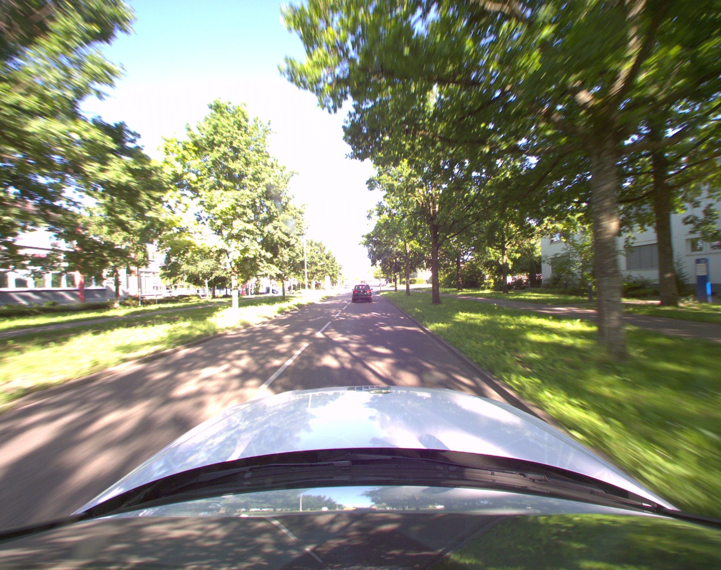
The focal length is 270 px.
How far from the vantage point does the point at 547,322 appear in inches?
335

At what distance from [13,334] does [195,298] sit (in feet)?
84.8

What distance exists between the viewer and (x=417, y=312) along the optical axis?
40.9ft

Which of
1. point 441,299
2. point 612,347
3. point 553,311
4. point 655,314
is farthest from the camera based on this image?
point 441,299

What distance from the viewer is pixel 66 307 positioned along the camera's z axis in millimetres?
19079

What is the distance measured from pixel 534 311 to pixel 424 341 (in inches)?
252

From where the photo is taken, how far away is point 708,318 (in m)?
7.79

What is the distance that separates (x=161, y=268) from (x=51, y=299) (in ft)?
28.9

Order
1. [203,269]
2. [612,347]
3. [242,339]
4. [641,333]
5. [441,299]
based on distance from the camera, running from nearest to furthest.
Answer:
1. [612,347]
2. [641,333]
3. [242,339]
4. [441,299]
5. [203,269]

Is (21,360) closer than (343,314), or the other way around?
(21,360)

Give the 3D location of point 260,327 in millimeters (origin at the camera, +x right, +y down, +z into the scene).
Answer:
(-4261, 1753, 10909)

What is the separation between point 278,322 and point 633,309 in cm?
1415

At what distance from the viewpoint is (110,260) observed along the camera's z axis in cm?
933

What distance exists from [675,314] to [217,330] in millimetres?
15210

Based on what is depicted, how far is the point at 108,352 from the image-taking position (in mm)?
6185

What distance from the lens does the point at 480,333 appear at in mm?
6948

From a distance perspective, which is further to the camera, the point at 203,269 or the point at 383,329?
the point at 203,269

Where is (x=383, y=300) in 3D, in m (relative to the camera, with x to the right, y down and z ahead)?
(1.74, 1.61, 25.74)

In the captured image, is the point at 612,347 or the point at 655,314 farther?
the point at 655,314

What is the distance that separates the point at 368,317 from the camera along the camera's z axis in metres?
12.3

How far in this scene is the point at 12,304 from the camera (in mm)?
17064

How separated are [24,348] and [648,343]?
15.1m

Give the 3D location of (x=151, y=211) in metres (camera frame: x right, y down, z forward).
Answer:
(-5.57, -1.84, 7.02)
